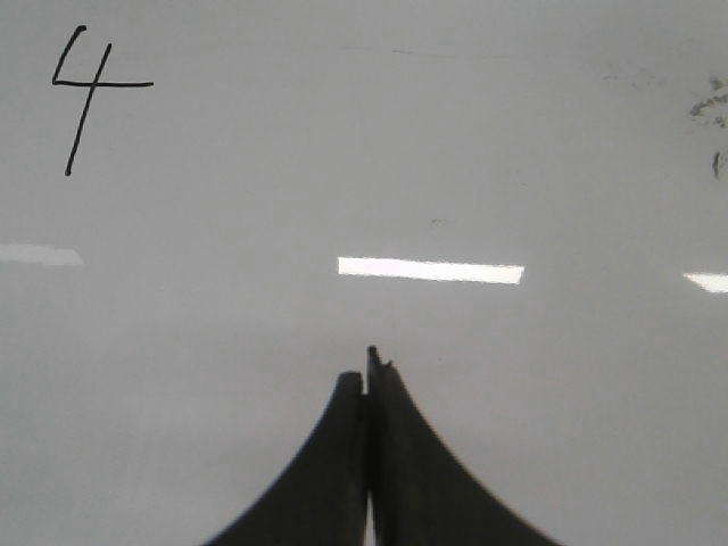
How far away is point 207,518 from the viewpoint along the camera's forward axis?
0.311 metres

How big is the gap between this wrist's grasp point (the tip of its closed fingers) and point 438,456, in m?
0.037

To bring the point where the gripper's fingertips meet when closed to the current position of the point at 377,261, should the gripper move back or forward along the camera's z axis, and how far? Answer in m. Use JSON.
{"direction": "forward", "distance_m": 0.201}

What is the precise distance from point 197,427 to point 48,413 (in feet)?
0.281

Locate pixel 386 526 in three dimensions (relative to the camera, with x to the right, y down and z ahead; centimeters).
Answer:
(0.3, 3.6, 7.6)

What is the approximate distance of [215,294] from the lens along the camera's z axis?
0.321m

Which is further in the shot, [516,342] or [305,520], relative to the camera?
[516,342]

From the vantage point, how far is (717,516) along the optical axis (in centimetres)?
29.6

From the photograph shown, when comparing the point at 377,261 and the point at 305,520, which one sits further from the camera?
the point at 377,261

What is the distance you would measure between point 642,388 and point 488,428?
85mm

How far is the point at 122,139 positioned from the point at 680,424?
35.0 cm

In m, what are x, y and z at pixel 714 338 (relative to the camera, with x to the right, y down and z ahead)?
(0.191, 0.042, 0.304)

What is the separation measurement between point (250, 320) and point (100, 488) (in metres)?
0.125

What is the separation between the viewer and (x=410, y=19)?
33.0 cm

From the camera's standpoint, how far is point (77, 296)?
1.064ft

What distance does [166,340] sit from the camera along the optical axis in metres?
0.320

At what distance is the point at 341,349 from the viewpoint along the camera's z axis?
0.315m

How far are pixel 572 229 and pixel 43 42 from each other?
0.330 metres

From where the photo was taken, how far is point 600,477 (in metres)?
0.301

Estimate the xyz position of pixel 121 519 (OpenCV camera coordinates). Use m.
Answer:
(-0.133, 0.144, 0.314)

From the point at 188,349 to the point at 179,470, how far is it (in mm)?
66

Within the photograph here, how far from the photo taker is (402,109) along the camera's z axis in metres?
0.326

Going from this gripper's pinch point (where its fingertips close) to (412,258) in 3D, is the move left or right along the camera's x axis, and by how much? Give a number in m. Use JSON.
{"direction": "right", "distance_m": 0.026}

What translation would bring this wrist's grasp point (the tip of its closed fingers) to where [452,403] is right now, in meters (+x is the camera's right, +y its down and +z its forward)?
(0.047, 0.047, 0.193)
